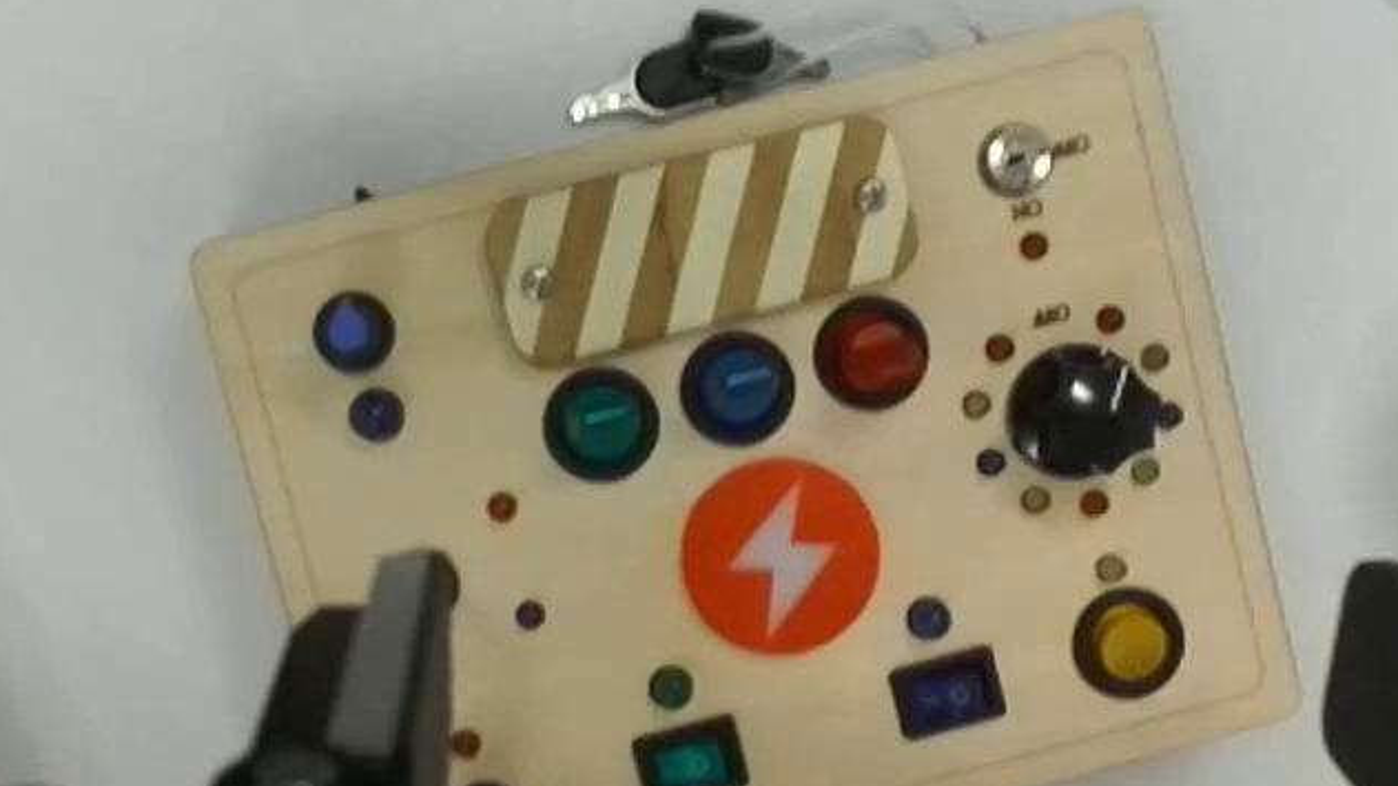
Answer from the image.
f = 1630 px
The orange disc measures 3.8 cm across.
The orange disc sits 31.3 cm from the camera.
